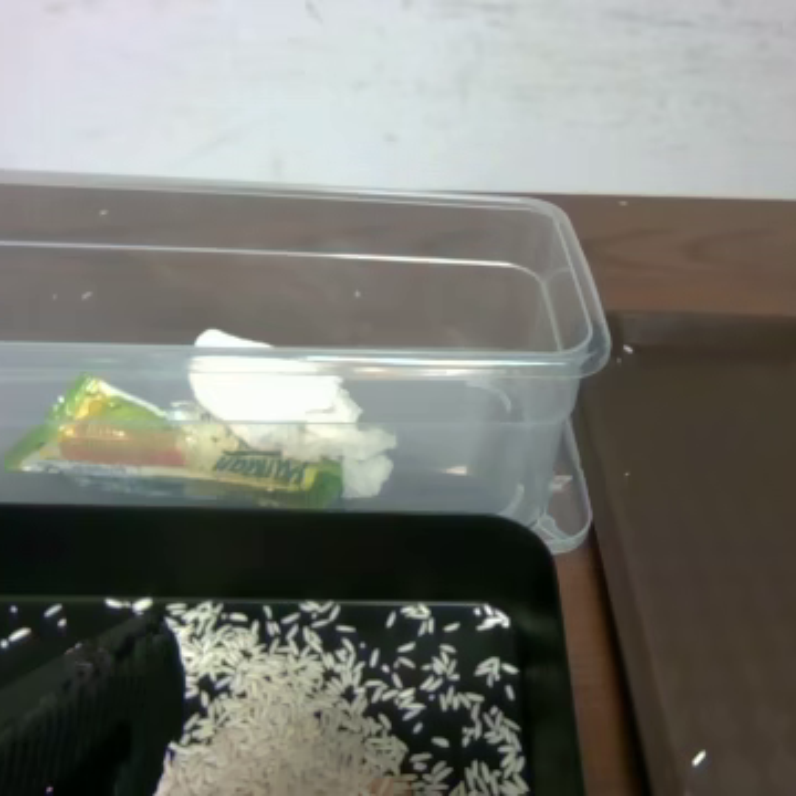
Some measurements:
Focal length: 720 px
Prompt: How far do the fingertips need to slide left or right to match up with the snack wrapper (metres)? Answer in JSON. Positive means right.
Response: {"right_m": -0.130}

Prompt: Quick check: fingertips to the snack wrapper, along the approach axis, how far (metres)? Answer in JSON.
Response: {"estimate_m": 0.149}

